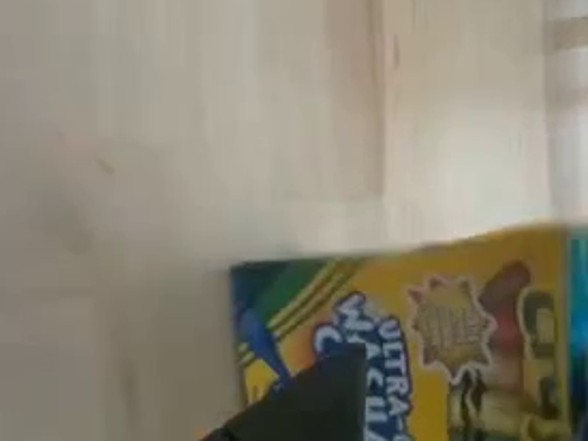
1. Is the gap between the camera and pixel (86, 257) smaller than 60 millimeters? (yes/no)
no
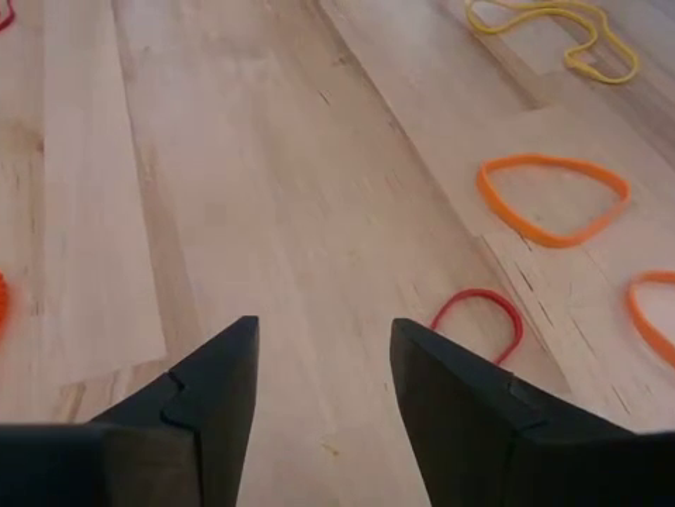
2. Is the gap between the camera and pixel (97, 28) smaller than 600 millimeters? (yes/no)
yes
